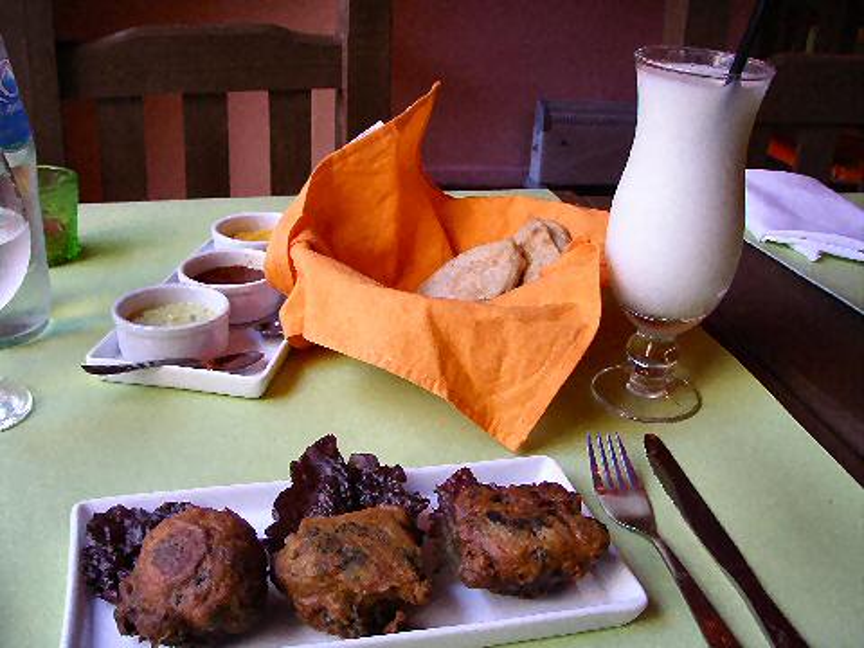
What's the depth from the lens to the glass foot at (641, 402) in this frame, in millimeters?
809 mm.
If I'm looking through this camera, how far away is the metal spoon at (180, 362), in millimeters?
795 mm.
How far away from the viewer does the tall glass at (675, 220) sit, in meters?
0.784 m.
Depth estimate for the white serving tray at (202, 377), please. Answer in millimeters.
787 mm.
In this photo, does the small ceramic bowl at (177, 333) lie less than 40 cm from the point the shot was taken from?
No.
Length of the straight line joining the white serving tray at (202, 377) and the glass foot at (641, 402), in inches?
10.0 in.
